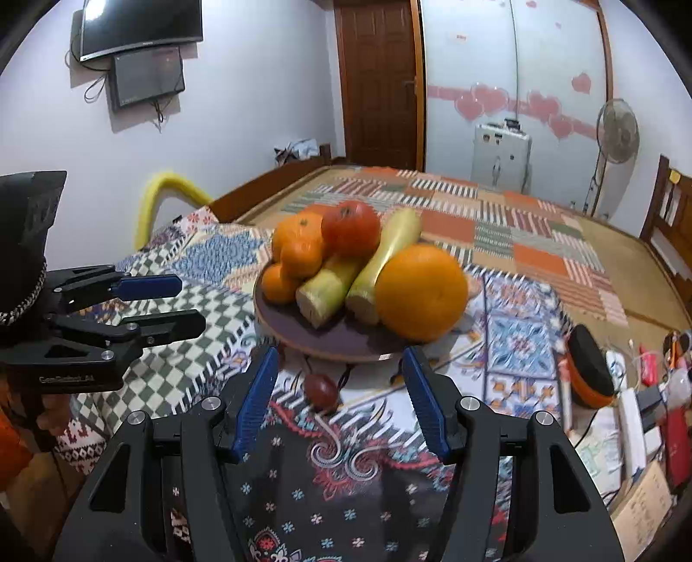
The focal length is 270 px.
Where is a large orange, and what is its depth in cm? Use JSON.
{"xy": [421, 289], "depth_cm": 15.2}
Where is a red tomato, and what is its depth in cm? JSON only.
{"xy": [351, 223], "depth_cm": 19.7}
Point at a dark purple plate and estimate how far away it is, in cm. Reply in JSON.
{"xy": [347, 340], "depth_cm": 19.7}
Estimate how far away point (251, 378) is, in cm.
8.8
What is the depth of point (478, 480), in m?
0.04
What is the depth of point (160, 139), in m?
0.97
